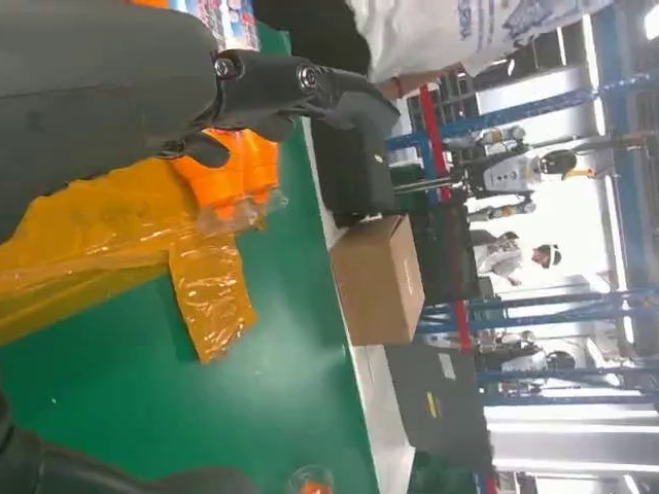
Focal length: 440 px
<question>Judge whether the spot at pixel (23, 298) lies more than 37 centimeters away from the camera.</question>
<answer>no</answer>
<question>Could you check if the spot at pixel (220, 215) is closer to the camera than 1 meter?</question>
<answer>yes</answer>
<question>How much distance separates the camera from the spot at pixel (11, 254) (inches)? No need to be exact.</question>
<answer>11 inches</answer>
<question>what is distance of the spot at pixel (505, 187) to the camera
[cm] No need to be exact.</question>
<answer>287 centimeters</answer>
